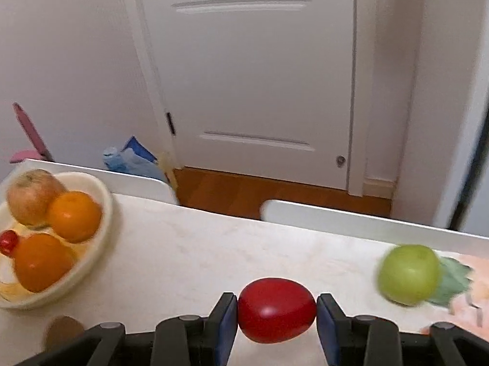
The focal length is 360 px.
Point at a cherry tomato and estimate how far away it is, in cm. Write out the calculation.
Position in the image: (276, 308)
Edges: (277, 278), (277, 342)
Size in the image = 342 - 278 = 64 px
Real size ≈ 2.5 cm
Depth = focal length · real size / size in the image = 360 · 2.5 / 64 = 14.1 cm
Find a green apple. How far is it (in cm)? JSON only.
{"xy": [410, 271], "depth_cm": 26.8}
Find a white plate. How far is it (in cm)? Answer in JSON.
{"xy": [1, 221], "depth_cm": 37.4}
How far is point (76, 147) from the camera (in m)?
1.07
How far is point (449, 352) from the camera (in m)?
0.07
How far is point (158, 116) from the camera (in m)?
1.46
